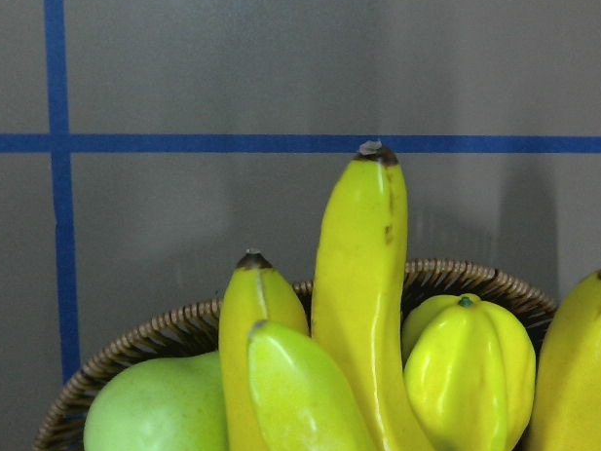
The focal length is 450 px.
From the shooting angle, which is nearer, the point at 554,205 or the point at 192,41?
the point at 192,41

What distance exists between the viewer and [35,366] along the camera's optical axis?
0.831 ft

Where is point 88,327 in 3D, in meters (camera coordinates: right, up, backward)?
(-0.119, -0.058, -0.254)

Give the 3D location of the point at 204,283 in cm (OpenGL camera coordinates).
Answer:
(-5.5, -3.3, -25.7)

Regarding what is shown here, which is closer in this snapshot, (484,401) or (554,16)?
(484,401)

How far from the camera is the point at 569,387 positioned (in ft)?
0.654

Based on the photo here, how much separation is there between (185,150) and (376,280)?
0.134 meters

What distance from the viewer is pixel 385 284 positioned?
0.582ft

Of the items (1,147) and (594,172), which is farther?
(594,172)

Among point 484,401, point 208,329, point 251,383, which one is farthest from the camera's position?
point 208,329

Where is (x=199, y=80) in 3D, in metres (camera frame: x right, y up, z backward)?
(-0.055, 0.079, -0.246)

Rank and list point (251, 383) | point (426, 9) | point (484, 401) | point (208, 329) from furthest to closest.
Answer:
point (426, 9) > point (208, 329) > point (484, 401) > point (251, 383)

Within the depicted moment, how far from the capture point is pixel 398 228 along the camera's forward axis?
0.574 ft

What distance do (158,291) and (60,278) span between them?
5.3 centimetres

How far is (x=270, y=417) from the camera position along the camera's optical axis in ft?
0.495

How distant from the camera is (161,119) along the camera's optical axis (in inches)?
9.70

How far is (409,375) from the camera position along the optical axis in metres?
0.212

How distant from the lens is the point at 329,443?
0.152 meters

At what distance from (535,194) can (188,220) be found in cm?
20.6

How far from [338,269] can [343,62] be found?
132 mm

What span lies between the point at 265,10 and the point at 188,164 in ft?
0.309

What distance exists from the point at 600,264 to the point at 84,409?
0.306 meters

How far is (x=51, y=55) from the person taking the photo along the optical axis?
0.238 metres
